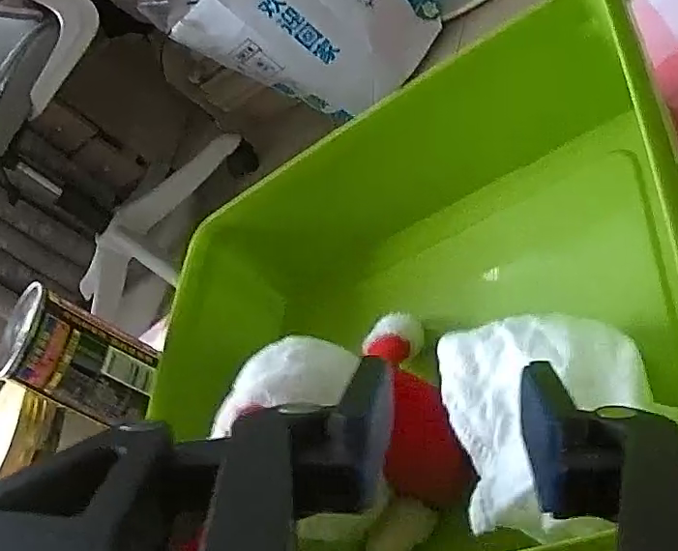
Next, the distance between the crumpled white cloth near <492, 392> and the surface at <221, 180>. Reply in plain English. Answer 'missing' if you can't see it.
The real-world distance between the crumpled white cloth near <492, 392> and the surface at <221, 180> is approximately 126.6 centimeters.
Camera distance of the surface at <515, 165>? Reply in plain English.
The range from the camera to the surface at <515, 165> is 31.7 centimeters.
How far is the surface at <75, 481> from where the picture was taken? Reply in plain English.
The distance from the camera to the surface at <75, 481> is 8.4 centimeters.
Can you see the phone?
Nope
